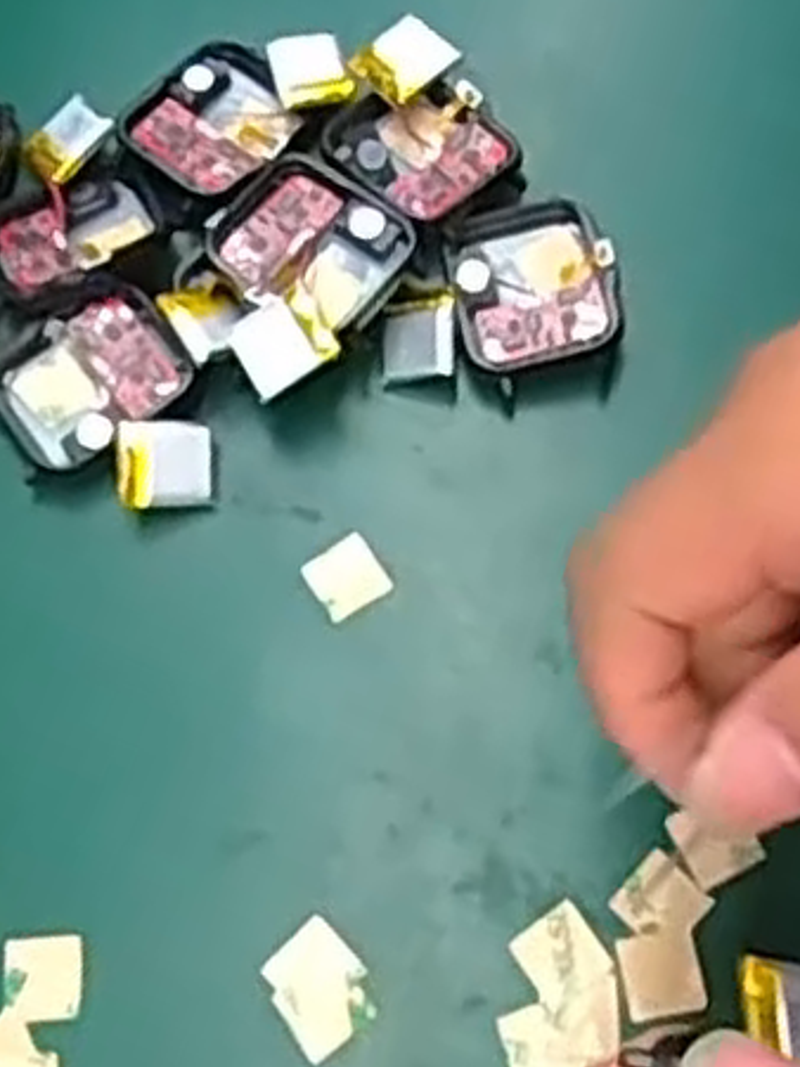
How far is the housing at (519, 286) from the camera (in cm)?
37.6
